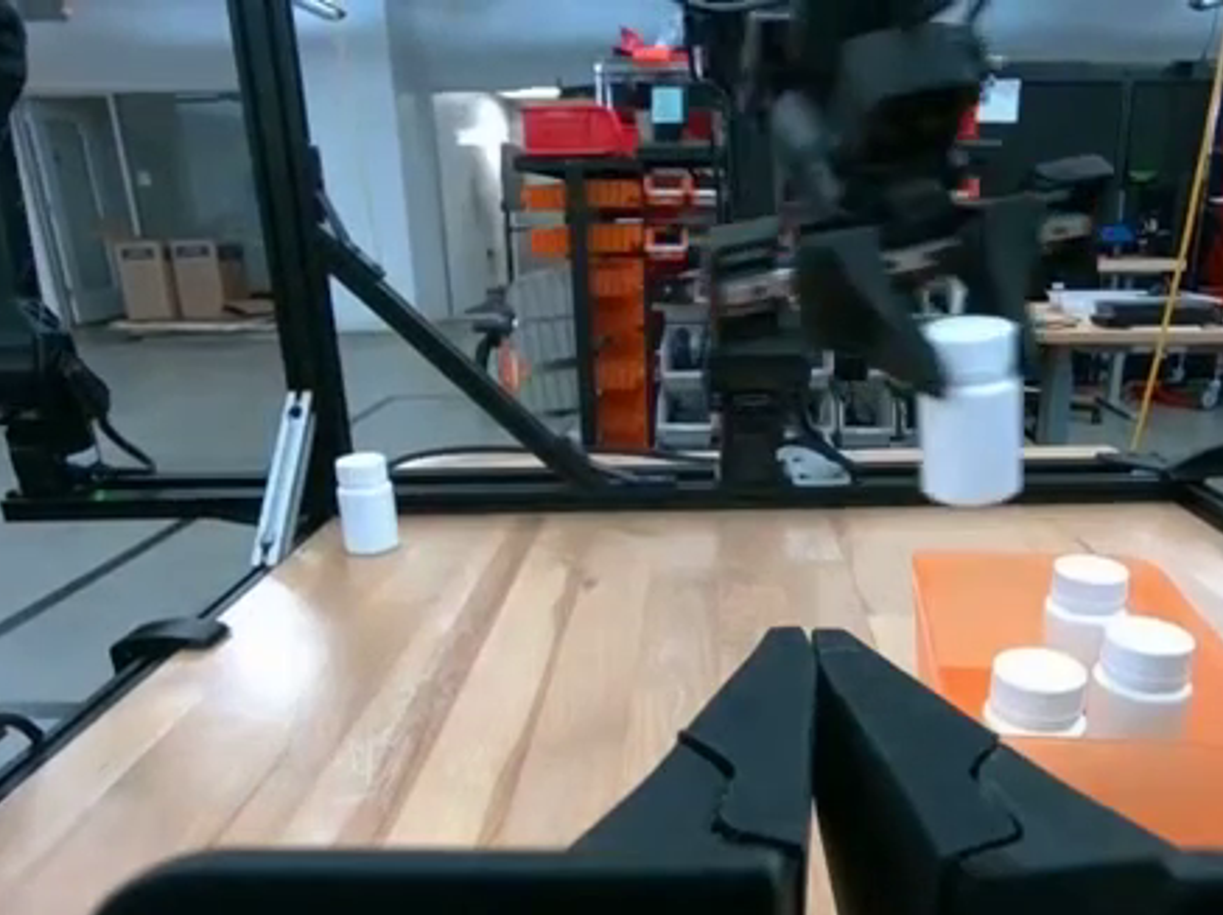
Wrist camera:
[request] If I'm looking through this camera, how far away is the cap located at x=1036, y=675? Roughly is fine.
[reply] approximately 345 millimeters
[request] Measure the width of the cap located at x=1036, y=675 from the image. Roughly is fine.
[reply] approximately 35 millimeters
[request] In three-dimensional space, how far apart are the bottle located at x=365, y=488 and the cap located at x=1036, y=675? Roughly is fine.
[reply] approximately 486 millimeters
